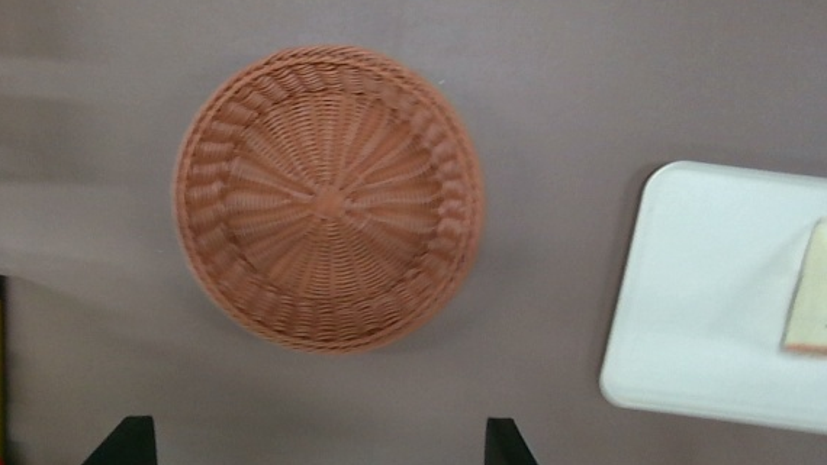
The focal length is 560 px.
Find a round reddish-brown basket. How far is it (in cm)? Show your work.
Pixel: (328, 189)
Edge pixels: (176, 199), (482, 199)
Apparent size = 482 - 176 = 306 px
Real size ≈ 28.7 cm
Depth = focal length · real size / apparent size = 560 · 28.7 / 306 = 52.5 cm
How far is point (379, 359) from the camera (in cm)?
61.6
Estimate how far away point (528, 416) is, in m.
0.623
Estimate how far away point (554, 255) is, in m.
0.584
